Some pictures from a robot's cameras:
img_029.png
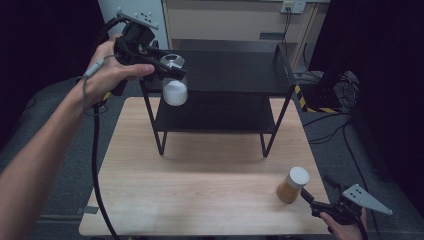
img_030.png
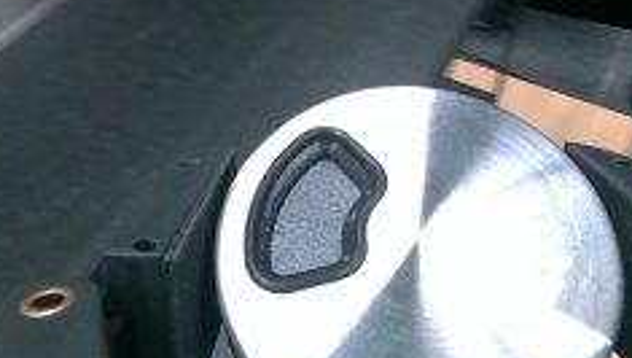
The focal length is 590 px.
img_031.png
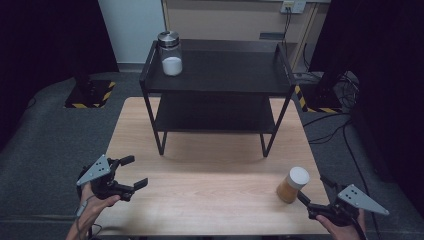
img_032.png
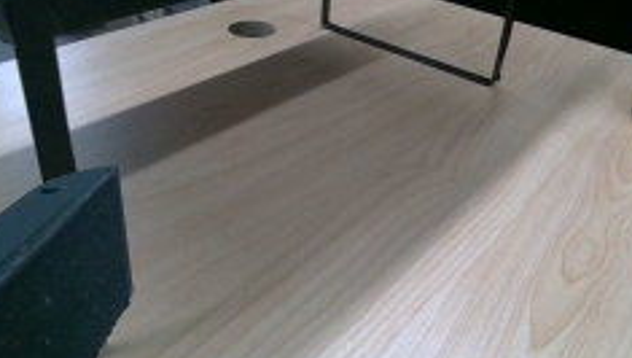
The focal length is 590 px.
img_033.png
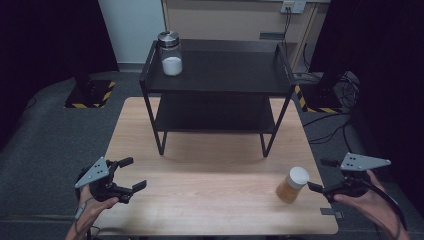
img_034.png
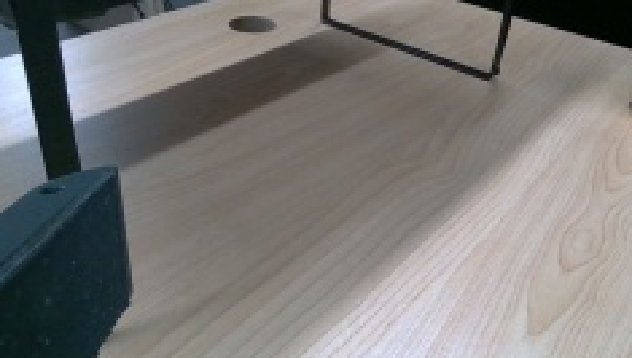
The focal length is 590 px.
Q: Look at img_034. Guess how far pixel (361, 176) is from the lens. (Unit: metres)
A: 0.482m
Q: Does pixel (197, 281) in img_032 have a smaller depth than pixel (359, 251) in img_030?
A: No
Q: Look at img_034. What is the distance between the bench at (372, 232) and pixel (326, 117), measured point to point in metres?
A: 0.174m
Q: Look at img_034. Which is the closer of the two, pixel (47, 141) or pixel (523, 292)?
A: Pixel (47, 141)
